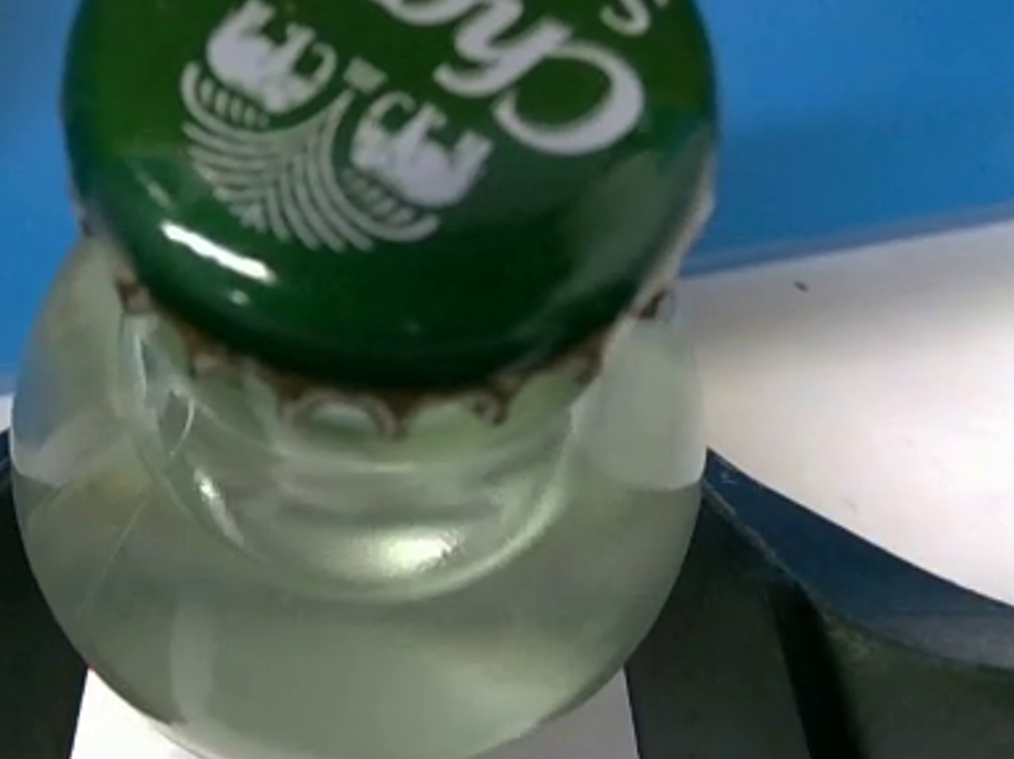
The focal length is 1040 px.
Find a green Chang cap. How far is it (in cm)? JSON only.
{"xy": [394, 75], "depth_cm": 6.4}
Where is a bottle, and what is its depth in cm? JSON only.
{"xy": [357, 439], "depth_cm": 6.9}
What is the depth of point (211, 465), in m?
0.081
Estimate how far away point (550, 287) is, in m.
0.062
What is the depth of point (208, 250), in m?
0.062
